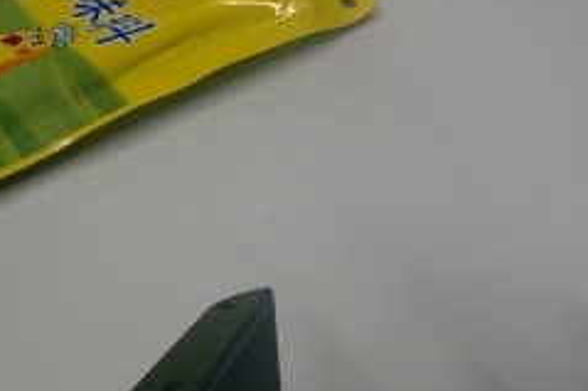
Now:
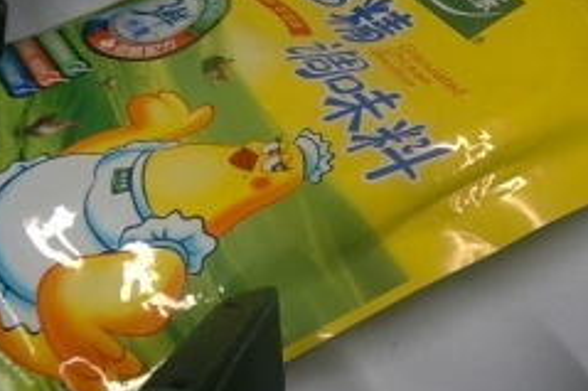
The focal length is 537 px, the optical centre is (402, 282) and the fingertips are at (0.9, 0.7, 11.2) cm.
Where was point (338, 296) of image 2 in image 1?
[80, 116]
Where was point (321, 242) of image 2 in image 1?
[66, 83]
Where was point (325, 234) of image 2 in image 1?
[68, 78]
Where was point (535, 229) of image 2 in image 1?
[216, 70]
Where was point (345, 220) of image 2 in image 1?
[81, 68]
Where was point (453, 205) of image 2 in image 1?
[161, 60]
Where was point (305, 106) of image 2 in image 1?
[60, 9]
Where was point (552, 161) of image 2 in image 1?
[229, 32]
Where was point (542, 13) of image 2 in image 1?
out of view
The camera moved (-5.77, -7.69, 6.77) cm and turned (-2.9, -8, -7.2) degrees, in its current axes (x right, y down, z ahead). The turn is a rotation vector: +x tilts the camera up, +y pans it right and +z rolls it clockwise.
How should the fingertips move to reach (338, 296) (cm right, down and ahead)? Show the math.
In image 1: (80, 116)
Lens distortion: small
With the camera's turn undone = (80, 116) rotated by (2.9, 8, 7.2) degrees = (193, 65)
Disparity in y = 65 − 296 = -231 px
Pixels from centre = 65 − 282 = -217 px
Depth = (focal length × move down − pixels from centre × move ahead) / disparity = (537 × (-7.69) − (-217) × 6.77) / (-231) = (-4129.53 − (-1469.09)) / (-231) = -2660.44 / (-231) = 11.5 cm
Right of the camera = (x − centre x) × depth / focal length = (338 − 402) × 11.5 / 537 = -1.4 cm
Down from the camera = (y − centre y) × depth / focal length = (296 − 282) × 11.5 / 537 = 0.3 cm
Offset = (right, down, depth) − fingertips = (-1.4, 0.3, 11.5) − (0.9, 0.7, 11.2) = (-2.3, -0.4, 0.3) cm
Is that point where the fingertips would close? maybe
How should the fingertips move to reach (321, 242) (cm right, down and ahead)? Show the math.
In image 1: (66, 83)
Lens distortion: small
With the camera's turn undone = (66, 83) rotated by (2.9, 8, 7.2) degrees = (184, 32)
Disparity in y = 32 − 242 = -210 px
Pixels from centre = 32 − 282 = -250 px
Depth = (focal length × move down − pixels from centre × move ahead) / disparity = (537 × (-7.69) − (-250) × 6.77) / (-210) = (-4129.53 − (-1692.5)) / (-210) = -2437.03 / (-210) = 11.6 cm
Right of the camera = (x − centre x) × depth / focal length = (321 − 402) × 11.6 / 537 = -1.7 cm
Down from the camera = (y − centre y) × depth / focal length = (242 − 282) × 11.6 / 537 = -0.9 cm
Offset = (right, down, depth) − fingertips = (-1.7, -0.9, 11.6) − (0.9, 0.7, 11.2) = (-2.6, -1.6, 0.4) cm
Is that point where the fingertips would close? maybe
